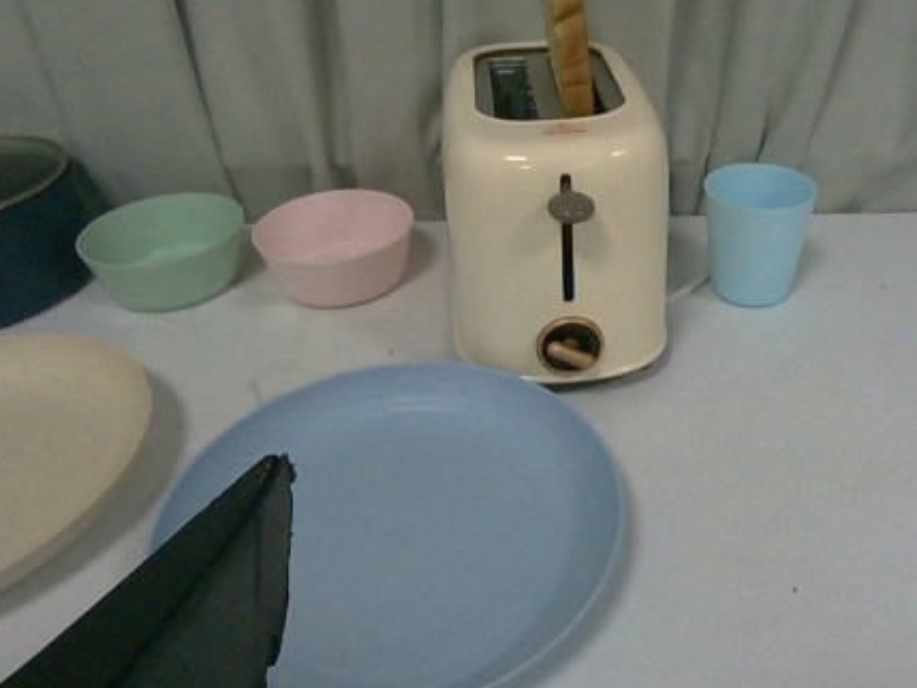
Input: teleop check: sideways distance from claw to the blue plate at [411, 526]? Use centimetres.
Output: left by 7.3 centimetres
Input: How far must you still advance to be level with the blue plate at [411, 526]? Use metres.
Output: 0.232 metres
